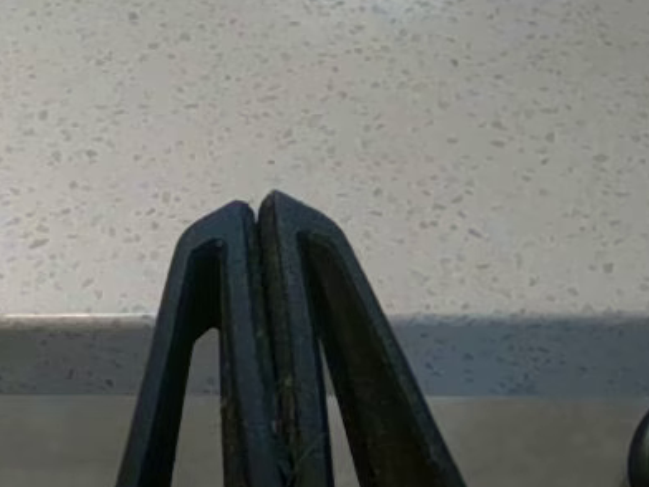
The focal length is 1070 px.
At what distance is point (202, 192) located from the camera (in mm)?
339

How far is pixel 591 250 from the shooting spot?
32.0cm

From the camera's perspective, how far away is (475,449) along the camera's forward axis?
120.8 centimetres

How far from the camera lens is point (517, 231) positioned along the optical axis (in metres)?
0.33

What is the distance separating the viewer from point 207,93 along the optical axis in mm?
374

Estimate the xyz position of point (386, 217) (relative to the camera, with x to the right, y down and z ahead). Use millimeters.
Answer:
(17, -7, 330)

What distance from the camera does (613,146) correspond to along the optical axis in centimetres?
35.0

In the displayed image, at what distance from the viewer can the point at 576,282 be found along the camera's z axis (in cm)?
31.2

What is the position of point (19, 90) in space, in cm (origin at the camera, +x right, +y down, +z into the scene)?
(-11.2, -5.6, 37.9)

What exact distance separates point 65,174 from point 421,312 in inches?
5.01

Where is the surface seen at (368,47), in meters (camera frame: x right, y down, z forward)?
(0.014, -0.069, 0.389)

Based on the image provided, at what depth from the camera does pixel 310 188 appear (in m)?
0.34

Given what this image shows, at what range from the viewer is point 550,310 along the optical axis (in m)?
0.30
